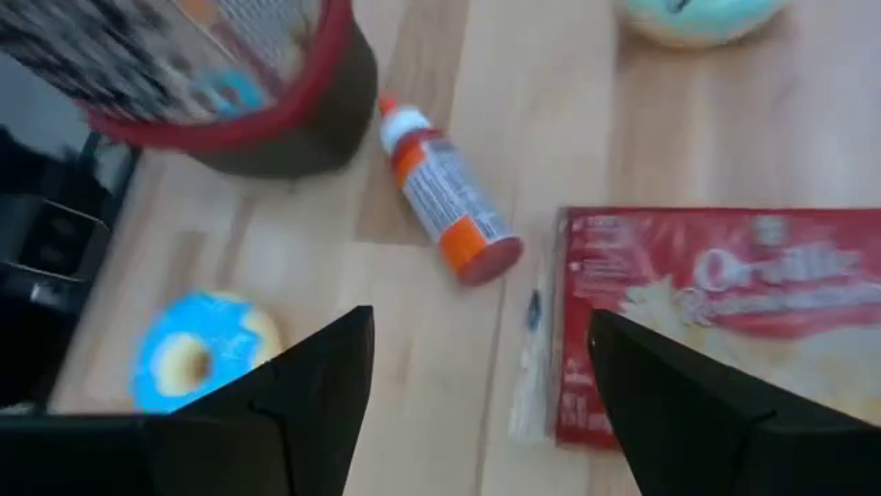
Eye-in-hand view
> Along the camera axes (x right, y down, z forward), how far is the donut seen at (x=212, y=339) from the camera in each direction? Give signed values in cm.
[-11.7, 4.6, 22.9]
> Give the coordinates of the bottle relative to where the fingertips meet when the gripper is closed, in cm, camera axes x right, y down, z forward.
[0.5, -2.3, 8.7]
